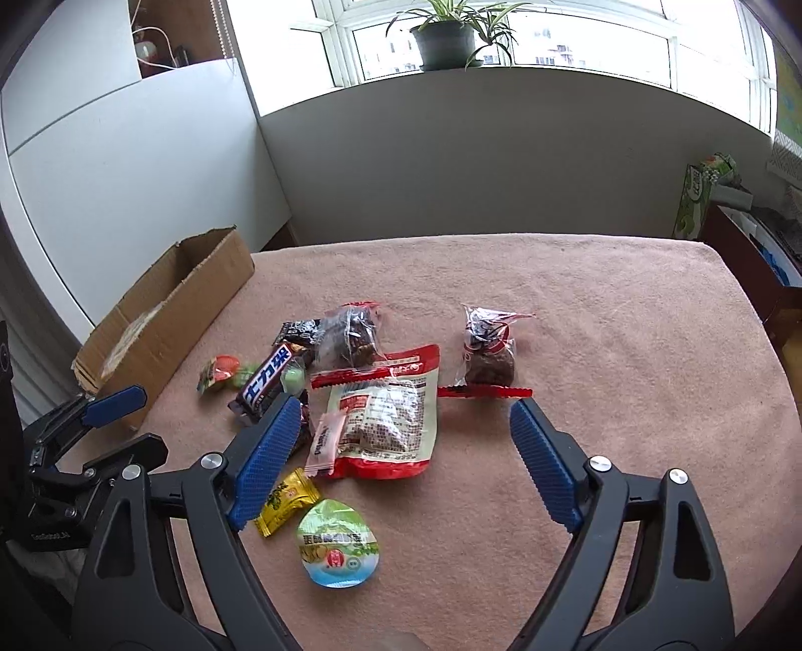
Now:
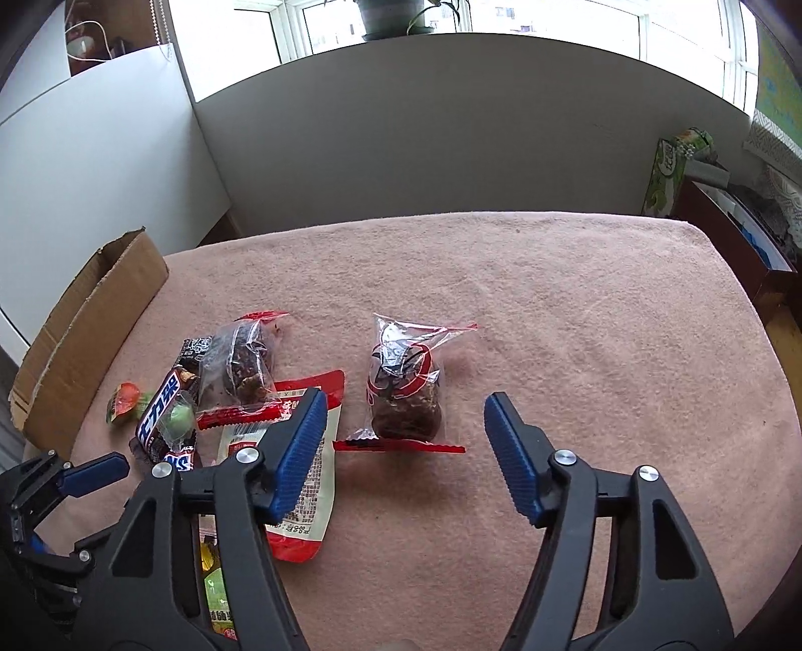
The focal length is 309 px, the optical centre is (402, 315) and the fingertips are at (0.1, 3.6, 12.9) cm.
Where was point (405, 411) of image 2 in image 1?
[493, 363]
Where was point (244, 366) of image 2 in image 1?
[360, 337]
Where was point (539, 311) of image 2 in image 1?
[579, 309]
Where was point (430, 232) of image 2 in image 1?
[495, 248]
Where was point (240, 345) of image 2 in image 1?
[356, 322]
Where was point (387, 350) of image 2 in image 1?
[476, 325]
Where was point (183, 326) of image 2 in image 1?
[278, 312]
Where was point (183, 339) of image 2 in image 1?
[282, 322]
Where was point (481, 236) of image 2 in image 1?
[535, 253]
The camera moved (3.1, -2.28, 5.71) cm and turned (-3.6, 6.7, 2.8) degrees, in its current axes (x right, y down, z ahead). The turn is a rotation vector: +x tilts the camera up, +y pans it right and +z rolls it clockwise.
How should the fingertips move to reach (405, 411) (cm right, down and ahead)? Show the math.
Same point in image 1: (493, 363)
Lens distortion: small
With the camera's turn undone = (493, 363) rotated by (3.6, -6.7, -2.8) degrees = (456, 339)
Shift in y = 339 − 411 = -72 px
Pixels from centre = 339 − 315 = 24 px
Depth = (focal length × move down − pixels from centre × move ahead) / shift = (309 × (-2.28) − 24 × 5.71) / (-72) = (-704.52 − 137.04) / (-72) = -841.56 / (-72) = 11.7 cm
Right of the camera ≈ 0.1 cm
Down from the camera ≈ 3.8 cm
Offset = (right, down, depth) − fingertips = (0.1, 3.8, 11.7) − (0.1, 3.6, 12.9) = (0.0, 0.2, -1.2) cm
Is that point where the fingertips would close? yes
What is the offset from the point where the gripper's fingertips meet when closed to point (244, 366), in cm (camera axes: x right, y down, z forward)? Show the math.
Same point in image 1: (360, 337)
Lens distortion: too large to triangulate
Estimated depth ≈ 14.6 cm
Right of the camera ≈ -8.3 cm
Down from the camera ≈ 2.7 cm
Offset = (right, down, depth) − fingertips = (-8.3, 2.7, 14.6) − (0.1, 3.6, 12.9) = (-8.4, -0.9, 1.7) cm
Is that point where the fingertips would close? no
